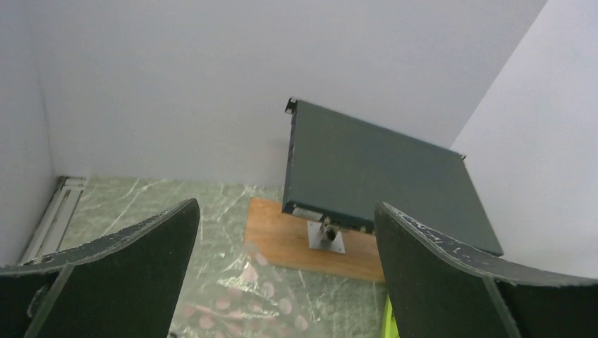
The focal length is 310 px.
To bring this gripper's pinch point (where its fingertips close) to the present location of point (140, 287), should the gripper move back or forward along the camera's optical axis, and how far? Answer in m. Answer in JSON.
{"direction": "back", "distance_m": 0.055}

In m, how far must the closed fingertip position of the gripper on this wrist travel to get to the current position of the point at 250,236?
0.64

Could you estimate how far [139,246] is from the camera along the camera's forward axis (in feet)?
0.31

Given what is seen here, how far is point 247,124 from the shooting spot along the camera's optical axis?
826 millimetres

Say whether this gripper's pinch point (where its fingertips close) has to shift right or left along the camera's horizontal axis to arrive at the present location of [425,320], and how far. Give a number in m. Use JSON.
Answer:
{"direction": "right", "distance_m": 0.043}

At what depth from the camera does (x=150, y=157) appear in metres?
0.81

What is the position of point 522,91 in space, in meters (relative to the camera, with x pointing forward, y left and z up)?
(0.875, -0.651, 0.232)

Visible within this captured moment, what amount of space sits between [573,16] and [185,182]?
1118 mm

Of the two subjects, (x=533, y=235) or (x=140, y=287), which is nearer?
(x=140, y=287)

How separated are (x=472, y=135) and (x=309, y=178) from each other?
0.75 meters

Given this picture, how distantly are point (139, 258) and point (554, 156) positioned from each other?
3.305 ft

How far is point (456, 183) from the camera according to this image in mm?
683

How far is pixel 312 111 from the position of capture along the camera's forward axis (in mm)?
670

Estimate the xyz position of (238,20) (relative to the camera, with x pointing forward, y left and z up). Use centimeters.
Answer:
(66.6, 13.2, 33.1)

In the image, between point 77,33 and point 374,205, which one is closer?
point 374,205

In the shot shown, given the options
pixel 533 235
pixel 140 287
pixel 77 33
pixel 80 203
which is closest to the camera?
pixel 140 287

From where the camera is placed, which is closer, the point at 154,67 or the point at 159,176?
the point at 154,67

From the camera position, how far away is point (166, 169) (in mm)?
844

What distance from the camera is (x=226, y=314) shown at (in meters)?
0.60

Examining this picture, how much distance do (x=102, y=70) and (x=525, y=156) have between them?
1105 mm

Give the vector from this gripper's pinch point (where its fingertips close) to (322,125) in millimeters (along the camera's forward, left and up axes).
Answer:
(502, -58, 114)

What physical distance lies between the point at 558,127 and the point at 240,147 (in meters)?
0.85

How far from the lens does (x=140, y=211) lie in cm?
74.3

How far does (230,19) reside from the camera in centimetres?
65.9

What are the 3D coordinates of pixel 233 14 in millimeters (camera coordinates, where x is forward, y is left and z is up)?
(655, 141, 339)

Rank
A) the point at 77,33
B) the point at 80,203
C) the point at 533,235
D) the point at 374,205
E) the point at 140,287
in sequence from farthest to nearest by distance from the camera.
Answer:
the point at 533,235 → the point at 80,203 → the point at 77,33 → the point at 374,205 → the point at 140,287

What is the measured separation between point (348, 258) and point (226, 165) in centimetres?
43.1
